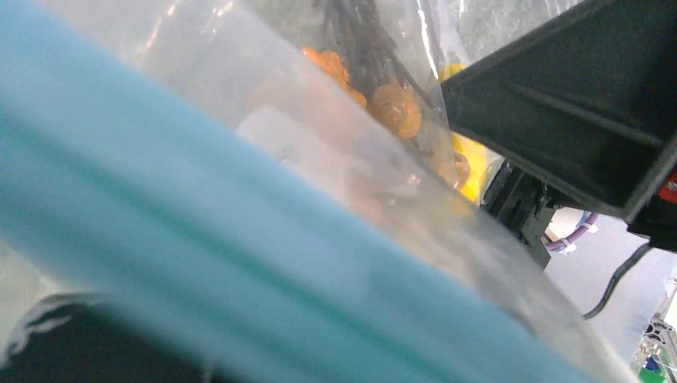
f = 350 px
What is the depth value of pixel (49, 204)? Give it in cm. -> 12.7 centimetres from the camera.
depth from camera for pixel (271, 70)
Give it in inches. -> About 6.3 inches.
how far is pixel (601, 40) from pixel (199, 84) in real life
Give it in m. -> Best guess: 0.144 metres.
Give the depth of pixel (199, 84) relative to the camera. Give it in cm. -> The camera is 14.9 centimetres from pixel (199, 84).
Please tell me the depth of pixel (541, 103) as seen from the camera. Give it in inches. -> The camera is 4.2 inches from pixel (541, 103).
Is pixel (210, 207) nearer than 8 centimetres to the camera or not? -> nope
